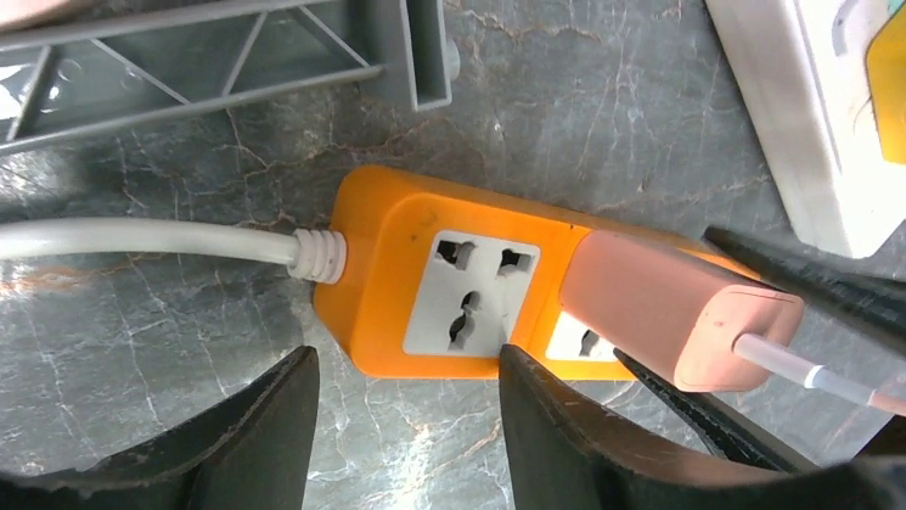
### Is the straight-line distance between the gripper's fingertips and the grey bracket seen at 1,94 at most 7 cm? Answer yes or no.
no

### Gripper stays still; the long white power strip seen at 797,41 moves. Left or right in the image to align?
left

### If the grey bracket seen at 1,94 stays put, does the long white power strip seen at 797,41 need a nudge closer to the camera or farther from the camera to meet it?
closer

